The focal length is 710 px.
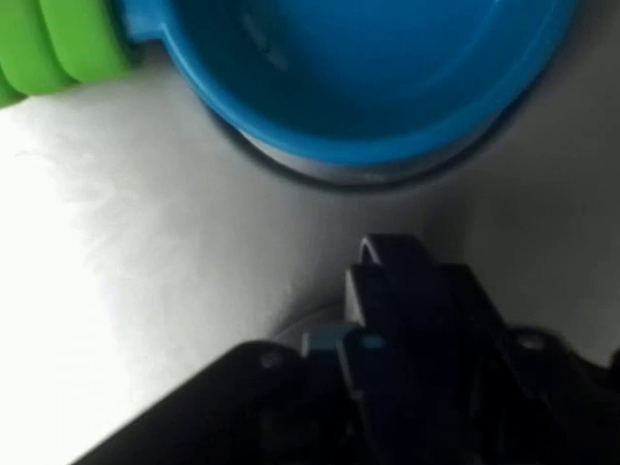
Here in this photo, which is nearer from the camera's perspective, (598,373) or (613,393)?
(613,393)

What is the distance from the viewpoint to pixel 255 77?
0.685 feet

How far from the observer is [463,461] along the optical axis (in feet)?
0.298

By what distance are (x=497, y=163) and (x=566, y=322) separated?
0.059 meters

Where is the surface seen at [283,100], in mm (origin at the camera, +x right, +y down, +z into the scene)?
(-8, -39, 209)

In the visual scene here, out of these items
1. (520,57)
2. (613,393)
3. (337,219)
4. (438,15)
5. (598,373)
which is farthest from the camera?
(337,219)

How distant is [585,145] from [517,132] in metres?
0.021

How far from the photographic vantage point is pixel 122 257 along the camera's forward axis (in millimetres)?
244

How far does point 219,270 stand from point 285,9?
8.9 centimetres

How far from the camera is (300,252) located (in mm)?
239

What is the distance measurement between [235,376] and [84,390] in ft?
0.528

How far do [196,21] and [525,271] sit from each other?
13.1cm

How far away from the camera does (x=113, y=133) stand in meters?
0.234

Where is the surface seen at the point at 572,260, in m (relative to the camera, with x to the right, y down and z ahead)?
(0.085, 0.009, 0.234)

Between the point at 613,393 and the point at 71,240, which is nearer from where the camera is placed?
the point at 613,393

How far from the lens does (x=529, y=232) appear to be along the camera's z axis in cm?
23.3

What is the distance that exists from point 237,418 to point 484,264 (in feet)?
0.493

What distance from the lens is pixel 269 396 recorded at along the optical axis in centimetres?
11.0

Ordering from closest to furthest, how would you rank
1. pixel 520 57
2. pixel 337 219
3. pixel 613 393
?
pixel 613 393 < pixel 520 57 < pixel 337 219

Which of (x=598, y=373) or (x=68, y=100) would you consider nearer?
(x=598, y=373)

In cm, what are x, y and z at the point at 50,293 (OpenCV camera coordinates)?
(-9.1, 2.1, 24.8)

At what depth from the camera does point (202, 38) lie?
196 millimetres

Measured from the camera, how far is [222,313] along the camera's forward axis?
0.246 m
